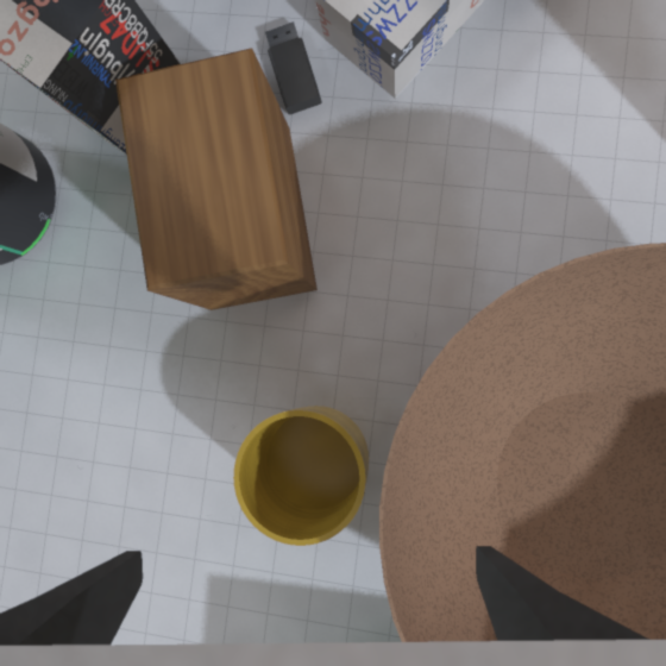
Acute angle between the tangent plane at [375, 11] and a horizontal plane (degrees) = 0°
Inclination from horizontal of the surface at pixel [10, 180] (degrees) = 90°
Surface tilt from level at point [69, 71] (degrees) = 90°
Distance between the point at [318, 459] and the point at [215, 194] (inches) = 4.8 inches
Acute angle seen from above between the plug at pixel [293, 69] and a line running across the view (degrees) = 73°
